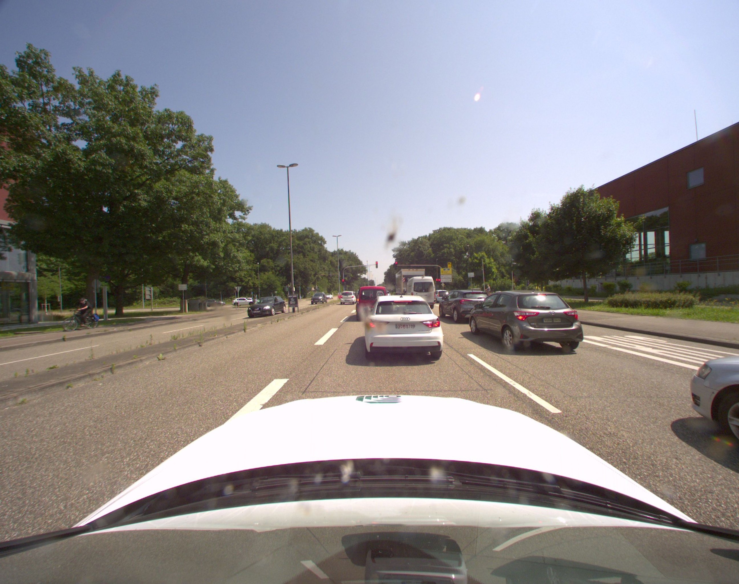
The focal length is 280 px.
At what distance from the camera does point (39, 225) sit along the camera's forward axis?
52.0ft

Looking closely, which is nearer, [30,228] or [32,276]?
[30,228]

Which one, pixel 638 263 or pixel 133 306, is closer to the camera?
pixel 638 263

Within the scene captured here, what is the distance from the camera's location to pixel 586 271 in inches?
781

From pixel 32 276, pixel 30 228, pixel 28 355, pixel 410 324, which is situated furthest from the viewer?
pixel 32 276

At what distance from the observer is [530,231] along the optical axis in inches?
985

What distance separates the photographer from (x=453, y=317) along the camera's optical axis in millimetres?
15125

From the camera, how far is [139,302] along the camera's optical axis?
6924cm

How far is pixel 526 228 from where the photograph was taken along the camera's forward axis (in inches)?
989

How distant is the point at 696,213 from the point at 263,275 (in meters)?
76.8

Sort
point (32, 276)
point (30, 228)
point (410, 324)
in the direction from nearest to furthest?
point (410, 324) → point (30, 228) → point (32, 276)

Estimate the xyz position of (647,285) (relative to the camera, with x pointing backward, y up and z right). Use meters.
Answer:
(-21.70, 0.42, 21.43)

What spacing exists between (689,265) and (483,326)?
2655 cm

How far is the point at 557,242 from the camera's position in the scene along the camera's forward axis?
2066 cm

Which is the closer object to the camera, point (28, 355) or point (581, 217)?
point (28, 355)

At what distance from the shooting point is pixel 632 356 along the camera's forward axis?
6153 mm

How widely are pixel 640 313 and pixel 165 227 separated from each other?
27.7m

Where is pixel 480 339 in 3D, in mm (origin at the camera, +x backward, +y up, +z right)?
(-8399, -1480, 3209)

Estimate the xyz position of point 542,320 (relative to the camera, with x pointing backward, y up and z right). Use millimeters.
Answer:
(-6585, -721, 3998)

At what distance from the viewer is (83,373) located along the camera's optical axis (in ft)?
16.0

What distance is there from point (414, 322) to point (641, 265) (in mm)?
30195

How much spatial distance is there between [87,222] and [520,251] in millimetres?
30674

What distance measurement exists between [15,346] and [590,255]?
29.6 m
